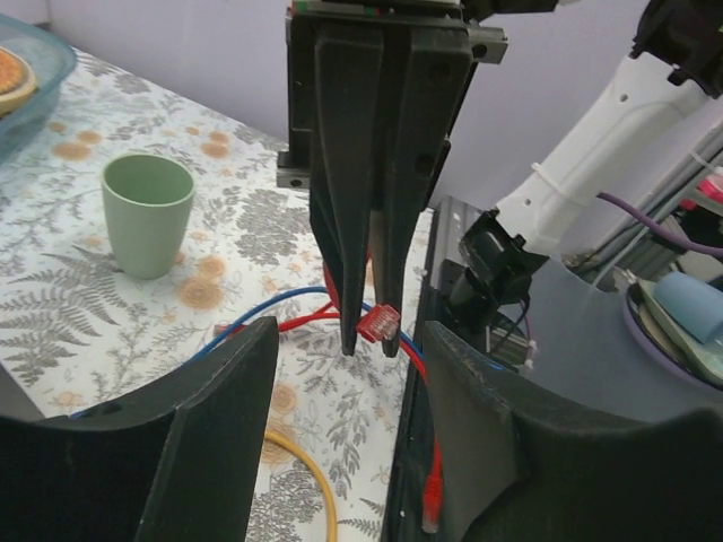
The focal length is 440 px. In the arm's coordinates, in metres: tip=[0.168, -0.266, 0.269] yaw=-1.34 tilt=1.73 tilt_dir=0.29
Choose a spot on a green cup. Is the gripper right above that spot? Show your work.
Green cup: pixel (149, 191)
Where the gripper would land: below the image
Gap right in the image ≈ -0.152 m
Gap up in the image ≈ 0.276 m
Image right, in the arm's axes = (cos(yaw), sin(yaw)) = (cos(-1.34), sin(-1.34)) = (0.229, -0.973)
Image up, in the arm's axes = (-sin(yaw), cos(yaw)) = (0.973, 0.229)
Move = gap right · image right + gap up · image up = -0.152 · (0.229, -0.973) + 0.276 · (0.973, 0.229) = (0.234, 0.211) m
New position = tip + move = (0.168, -0.266) + (0.234, 0.211) = (0.402, -0.055) m
Distance to move = √(0.234² + 0.211²) = 0.315 m
Lined up (within 0.02 m)? 0.315 ≥ 0.02, so no
